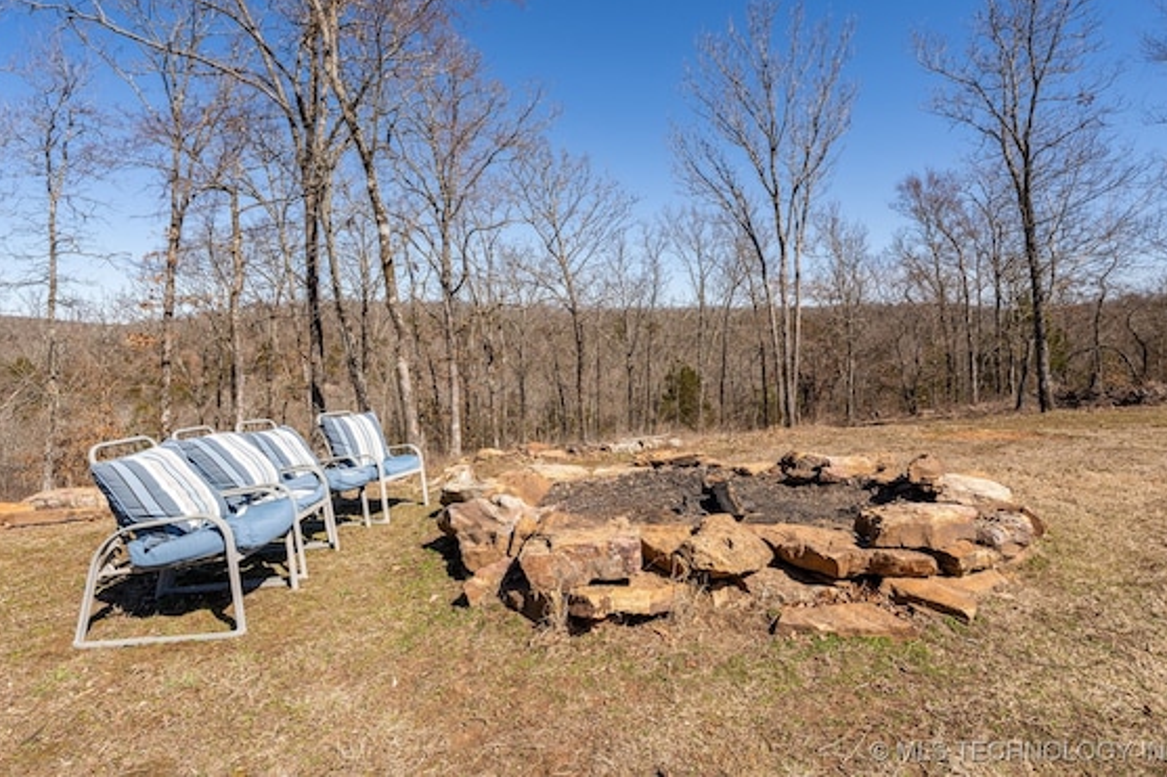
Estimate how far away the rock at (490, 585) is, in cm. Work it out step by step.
Edge pixels: (462, 585), (513, 562)
Physical size ≈ 29.6 cm
Size in the image = sqrt((513 - 462)^2 + (585 - 562)^2) = 56 px
Focal length ≈ 580 px
Depth = focal length * physical size / size in the image = 580 * 29.6 / 56 = 306.6 cm
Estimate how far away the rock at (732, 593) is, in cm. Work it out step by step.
Edge pixels: (710, 589), (755, 579)
Physical size ≈ 22.1 cm
Size in the image = sqrt((755 - 710)^2 + (589 - 579)^2) = 46 px
Depth = focal length * physical size / size in the image = 580 * 22.1 / 46 = 278.7 cm
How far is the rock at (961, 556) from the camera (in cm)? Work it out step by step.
Edge pixels: (938, 565), (996, 551)
Physical size ≈ 30.3 cm
Size in the image = sqrt((996 - 938)^2 + (565 - 551)^2) = 60 px
Depth = focal length * physical size / size in the image = 580 * 30.3 / 60 = 292.9 cm
